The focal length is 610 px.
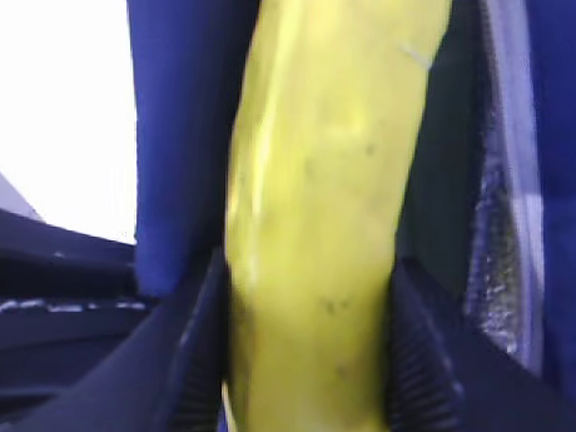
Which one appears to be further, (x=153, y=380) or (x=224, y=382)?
(x=224, y=382)

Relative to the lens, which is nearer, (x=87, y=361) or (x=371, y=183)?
(x=371, y=183)

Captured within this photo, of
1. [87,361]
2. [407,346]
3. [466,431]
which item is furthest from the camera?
[87,361]

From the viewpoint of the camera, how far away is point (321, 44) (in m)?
0.099

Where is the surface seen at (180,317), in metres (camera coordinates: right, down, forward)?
(-0.016, 0.015, 0.094)

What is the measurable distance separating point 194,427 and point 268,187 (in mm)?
38

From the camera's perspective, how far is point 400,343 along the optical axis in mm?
102

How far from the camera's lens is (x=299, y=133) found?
0.100m

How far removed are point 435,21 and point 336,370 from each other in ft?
0.201

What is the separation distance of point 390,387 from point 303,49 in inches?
2.39

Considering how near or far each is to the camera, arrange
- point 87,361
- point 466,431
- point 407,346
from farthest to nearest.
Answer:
point 87,361 → point 407,346 → point 466,431

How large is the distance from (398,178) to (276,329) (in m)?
0.033

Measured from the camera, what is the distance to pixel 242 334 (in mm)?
106

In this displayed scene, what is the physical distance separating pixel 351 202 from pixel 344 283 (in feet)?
0.044

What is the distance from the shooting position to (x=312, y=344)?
0.335ft

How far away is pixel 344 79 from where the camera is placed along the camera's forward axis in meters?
0.099

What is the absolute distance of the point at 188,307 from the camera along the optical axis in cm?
9.7

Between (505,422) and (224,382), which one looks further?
(224,382)

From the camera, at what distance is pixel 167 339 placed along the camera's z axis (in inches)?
3.48

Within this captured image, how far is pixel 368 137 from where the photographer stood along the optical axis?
101 mm

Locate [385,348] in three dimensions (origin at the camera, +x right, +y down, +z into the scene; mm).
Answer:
(17, 23, 109)

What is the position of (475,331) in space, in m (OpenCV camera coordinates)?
(0.027, 0.017, 0.090)

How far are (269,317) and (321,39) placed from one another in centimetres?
4.6
